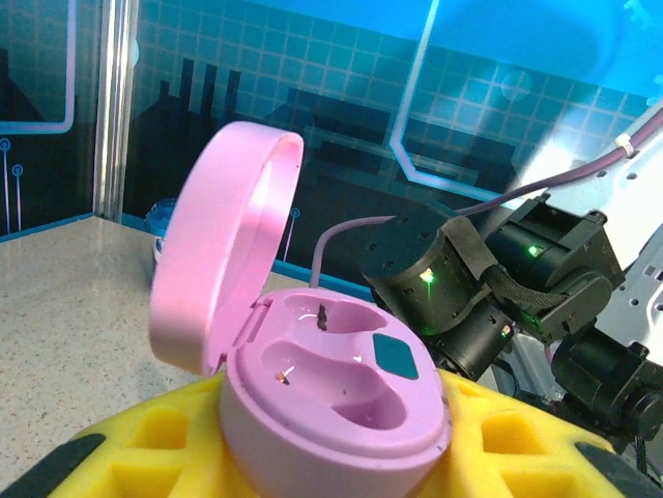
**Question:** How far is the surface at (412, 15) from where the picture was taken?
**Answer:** 607 mm.

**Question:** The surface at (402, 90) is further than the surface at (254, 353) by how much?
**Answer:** 576 mm.

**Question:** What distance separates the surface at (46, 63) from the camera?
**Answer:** 590 mm.

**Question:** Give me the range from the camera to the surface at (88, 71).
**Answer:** 665 mm.

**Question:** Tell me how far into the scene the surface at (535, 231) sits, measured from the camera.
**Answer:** 284 mm.

